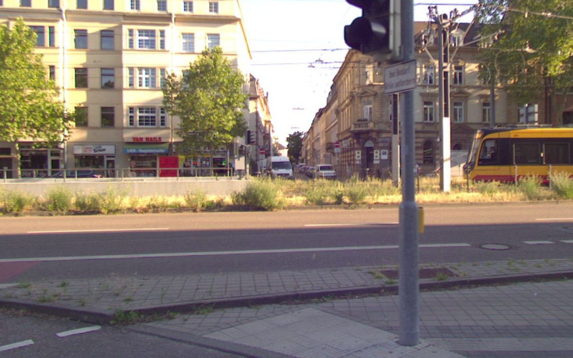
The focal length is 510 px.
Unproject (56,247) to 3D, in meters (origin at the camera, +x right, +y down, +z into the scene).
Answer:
(-4.09, 1.19, 9.40)

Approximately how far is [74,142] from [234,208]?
36710 millimetres

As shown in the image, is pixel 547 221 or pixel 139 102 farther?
pixel 139 102

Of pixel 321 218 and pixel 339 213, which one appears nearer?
pixel 321 218

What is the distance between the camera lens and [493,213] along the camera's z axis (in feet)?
45.3

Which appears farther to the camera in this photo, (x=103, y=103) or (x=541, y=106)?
(x=541, y=106)

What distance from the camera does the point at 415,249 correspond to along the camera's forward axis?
8.54m

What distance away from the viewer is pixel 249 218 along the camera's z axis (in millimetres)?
13505

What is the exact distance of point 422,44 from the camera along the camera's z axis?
3701mm

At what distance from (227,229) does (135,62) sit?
38.5m

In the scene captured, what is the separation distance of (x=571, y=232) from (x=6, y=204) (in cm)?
1420

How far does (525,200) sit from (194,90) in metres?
29.9

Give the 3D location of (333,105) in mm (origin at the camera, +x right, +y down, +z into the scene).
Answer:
(7169, -10809, 76936)

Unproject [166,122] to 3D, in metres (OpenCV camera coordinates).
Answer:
(-10.74, -4.98, 46.63)

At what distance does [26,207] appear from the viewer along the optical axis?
14323 millimetres

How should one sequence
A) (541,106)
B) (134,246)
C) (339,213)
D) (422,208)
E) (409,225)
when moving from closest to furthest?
(134,246) → (409,225) → (339,213) → (422,208) → (541,106)

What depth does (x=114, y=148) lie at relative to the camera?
47.0m

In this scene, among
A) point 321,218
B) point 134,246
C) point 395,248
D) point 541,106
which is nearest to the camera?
point 395,248

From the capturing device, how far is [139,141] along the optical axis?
46.5 metres

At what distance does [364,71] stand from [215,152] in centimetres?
1742

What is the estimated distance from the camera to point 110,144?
1851 inches

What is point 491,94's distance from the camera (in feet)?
150

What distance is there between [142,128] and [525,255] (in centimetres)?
4262
